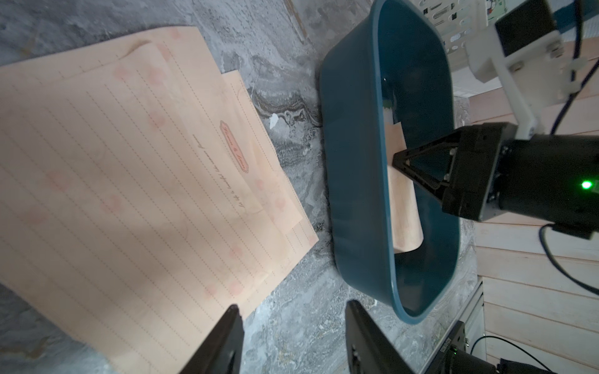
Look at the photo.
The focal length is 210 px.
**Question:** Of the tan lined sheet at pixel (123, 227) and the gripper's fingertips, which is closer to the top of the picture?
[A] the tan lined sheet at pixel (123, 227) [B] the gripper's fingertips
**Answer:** [A] the tan lined sheet at pixel (123, 227)

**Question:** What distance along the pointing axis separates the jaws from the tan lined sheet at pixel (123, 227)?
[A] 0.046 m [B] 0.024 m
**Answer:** [B] 0.024 m

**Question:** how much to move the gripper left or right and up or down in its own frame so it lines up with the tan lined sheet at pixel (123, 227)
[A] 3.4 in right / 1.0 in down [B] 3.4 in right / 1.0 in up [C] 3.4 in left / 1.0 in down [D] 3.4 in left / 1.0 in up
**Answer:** [D] 3.4 in left / 1.0 in up

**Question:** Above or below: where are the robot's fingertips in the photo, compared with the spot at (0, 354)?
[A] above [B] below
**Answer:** [A] above

